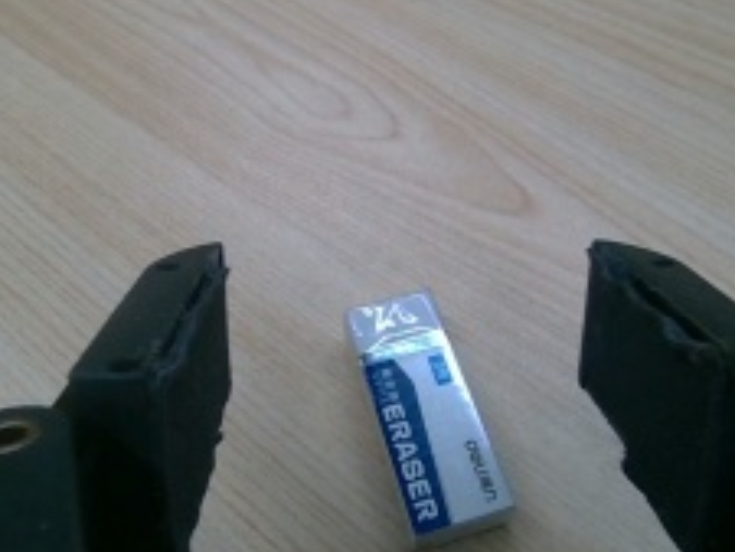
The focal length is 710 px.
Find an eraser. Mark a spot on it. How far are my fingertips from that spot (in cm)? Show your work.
Where the fingertips would meet: at (401, 282), depth ≈ 11.2 cm
Eraser: at (455, 491), depth ≈ 11.7 cm
Forward = object depth − fingertip depth = 11.7 − 11.2 = 0.5 cm
Right of the fingertips ≈ 0.9 cm
Down from the fingertips ≈ 3.5 cm
Distance = √(forward² + right² + down²) = √(0.5² + 0.9² + 3.5²) = 3.6 cm
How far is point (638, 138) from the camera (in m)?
0.169
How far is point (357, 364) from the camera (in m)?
0.141
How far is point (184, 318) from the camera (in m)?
0.081
